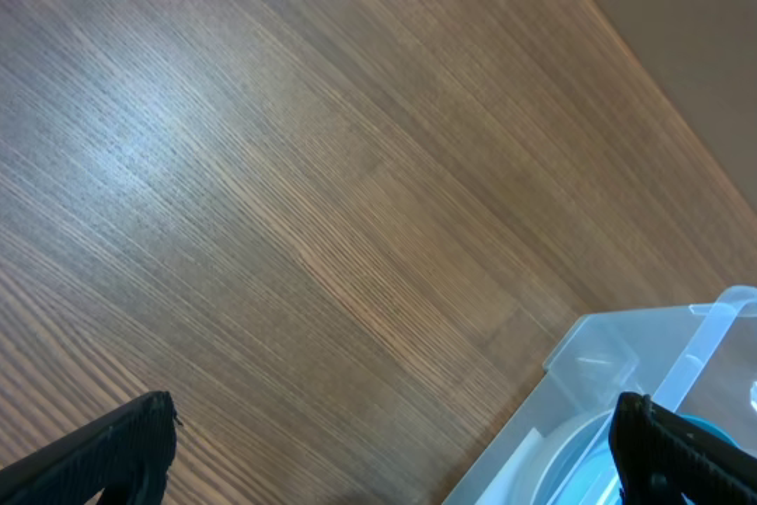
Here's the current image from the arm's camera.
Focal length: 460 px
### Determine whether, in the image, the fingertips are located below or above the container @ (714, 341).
Below.

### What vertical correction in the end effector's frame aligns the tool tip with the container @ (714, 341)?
Down: 8.7 cm.

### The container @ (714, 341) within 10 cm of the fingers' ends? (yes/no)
No.

